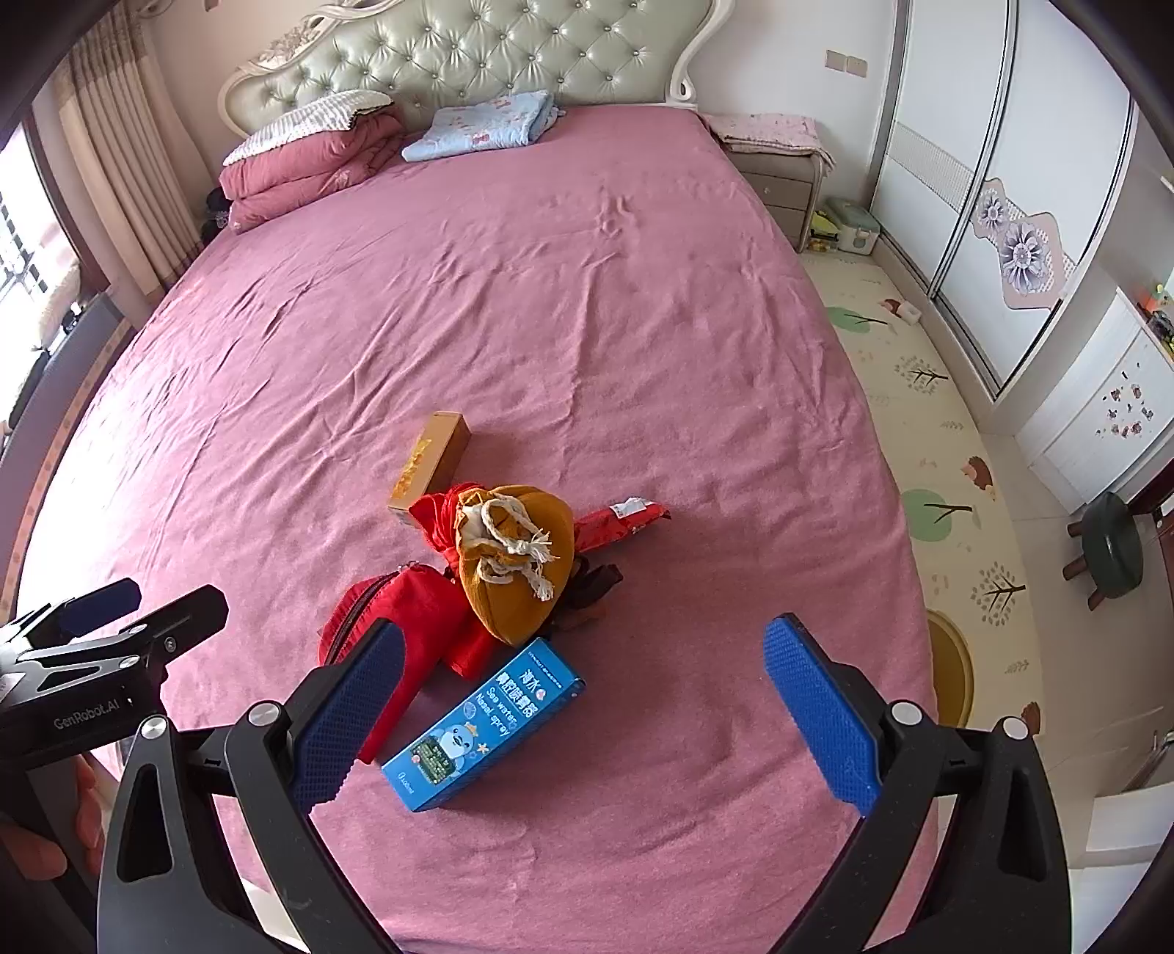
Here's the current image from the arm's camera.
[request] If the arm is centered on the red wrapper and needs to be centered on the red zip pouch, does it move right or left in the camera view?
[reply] left
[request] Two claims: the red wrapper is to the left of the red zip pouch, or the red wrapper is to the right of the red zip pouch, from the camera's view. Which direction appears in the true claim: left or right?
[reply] right
